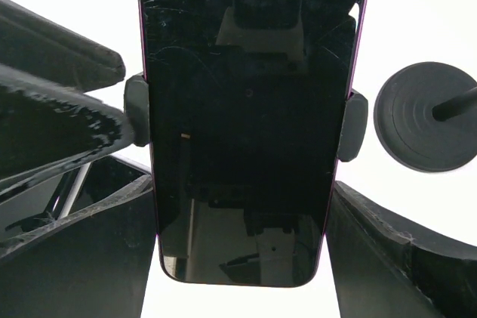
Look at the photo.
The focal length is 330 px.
If we only count the gripper's forward direction, how far is the phone located at (250,27) from the fingertips? Measure in centimeters. Answer in JSON. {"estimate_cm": 1.2}
aim check on the phone located at (250,27), tolerance 3 centimetres
Answer in JSON. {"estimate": false}
